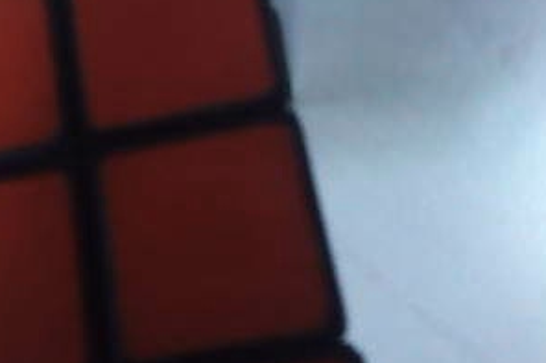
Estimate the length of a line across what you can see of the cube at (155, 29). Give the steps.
True size ~ 1.9 cm
Edges: (76, 45), (267, 8)
Size in pixels = sqrt((267 - 76)**2 + (45 - 8)**2) = 195 px
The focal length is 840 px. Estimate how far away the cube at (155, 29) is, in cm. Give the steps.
Distance = focal length * true size / size in pixels = 840 * 1.9 / 195 = 8.2 cm
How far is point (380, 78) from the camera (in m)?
0.130
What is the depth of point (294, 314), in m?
0.074
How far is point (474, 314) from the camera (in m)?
0.162
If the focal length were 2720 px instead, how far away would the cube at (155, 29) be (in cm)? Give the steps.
Distance = focal length * true size / size in pixels = 2720 * 1.9 / 195 = 26.5 cm
